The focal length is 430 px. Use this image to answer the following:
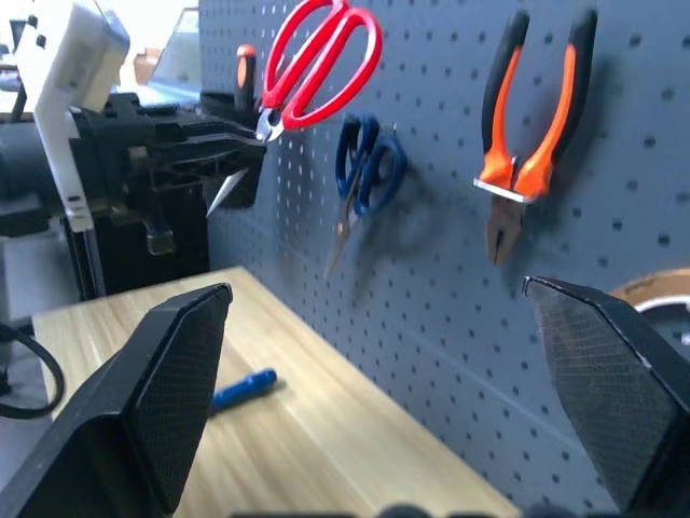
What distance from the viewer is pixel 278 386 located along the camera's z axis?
18.02 inches

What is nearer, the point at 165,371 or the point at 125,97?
the point at 165,371

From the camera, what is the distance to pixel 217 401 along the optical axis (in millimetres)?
416

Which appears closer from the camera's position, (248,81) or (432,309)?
(432,309)

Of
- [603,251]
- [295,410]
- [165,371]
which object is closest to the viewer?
[165,371]

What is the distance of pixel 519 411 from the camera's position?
324mm

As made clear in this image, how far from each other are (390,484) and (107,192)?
31.2 cm

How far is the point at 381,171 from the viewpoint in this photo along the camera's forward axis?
14.58 inches

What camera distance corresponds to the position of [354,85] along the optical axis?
24.6 cm

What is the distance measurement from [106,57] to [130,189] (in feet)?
0.235

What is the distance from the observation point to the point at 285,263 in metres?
0.567

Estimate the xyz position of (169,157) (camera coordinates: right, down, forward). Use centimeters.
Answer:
(-9.2, -5.5, 23.1)

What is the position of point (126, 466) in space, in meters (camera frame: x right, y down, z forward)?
(-0.032, 0.031, 0.063)

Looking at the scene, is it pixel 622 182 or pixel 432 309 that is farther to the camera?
pixel 432 309

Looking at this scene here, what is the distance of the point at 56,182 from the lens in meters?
0.195

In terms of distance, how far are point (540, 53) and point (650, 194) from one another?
0.337ft

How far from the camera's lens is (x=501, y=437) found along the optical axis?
34.4 centimetres

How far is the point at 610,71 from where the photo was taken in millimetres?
225

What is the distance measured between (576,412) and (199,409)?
74 mm

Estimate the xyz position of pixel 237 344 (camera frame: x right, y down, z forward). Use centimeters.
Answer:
(-12.3, 10.5, 52.1)

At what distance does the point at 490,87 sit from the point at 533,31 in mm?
43

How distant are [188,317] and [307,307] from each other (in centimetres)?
47.1

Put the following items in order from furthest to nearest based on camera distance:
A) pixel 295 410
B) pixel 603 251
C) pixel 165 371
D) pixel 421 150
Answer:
pixel 295 410
pixel 421 150
pixel 603 251
pixel 165 371
